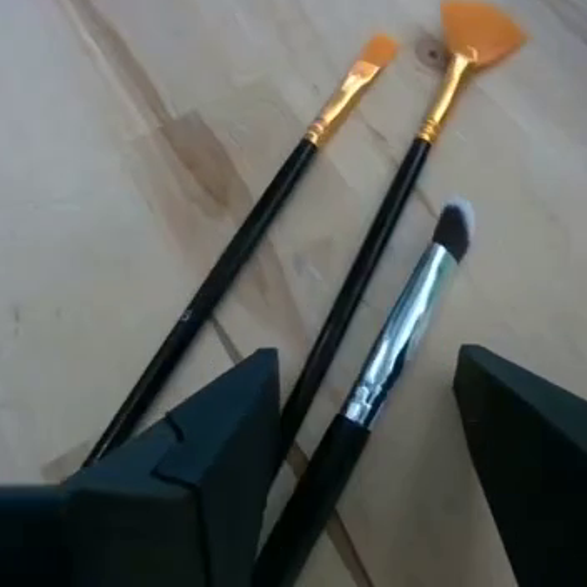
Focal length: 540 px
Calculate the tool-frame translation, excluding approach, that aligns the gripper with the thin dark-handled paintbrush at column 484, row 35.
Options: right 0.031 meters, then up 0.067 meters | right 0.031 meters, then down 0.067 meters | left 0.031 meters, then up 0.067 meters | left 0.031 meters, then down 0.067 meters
right 0.031 meters, then up 0.067 meters
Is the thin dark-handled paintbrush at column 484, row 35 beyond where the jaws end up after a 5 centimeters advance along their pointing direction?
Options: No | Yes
Yes
